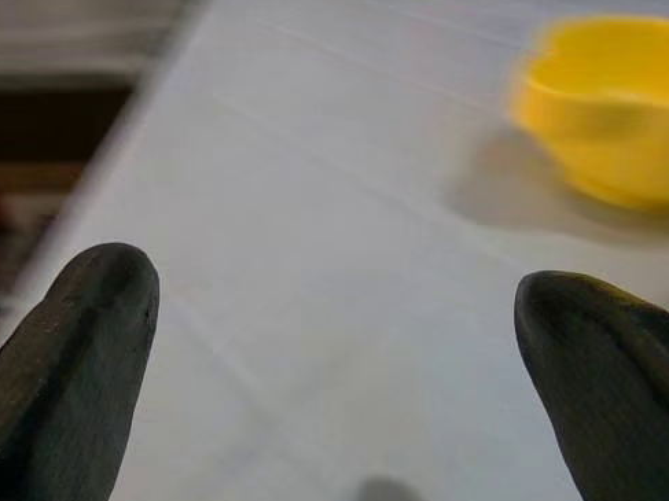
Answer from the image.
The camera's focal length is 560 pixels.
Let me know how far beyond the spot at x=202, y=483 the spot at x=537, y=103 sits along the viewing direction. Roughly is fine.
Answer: 8 cm
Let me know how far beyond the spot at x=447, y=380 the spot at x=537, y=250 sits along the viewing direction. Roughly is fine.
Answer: 5 cm
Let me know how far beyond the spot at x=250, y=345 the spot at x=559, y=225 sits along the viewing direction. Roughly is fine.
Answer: 5 cm
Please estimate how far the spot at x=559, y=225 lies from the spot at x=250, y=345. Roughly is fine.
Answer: 13 cm
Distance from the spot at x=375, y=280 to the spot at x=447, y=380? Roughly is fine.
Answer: 5 cm
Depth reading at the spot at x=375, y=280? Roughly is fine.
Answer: 19 cm
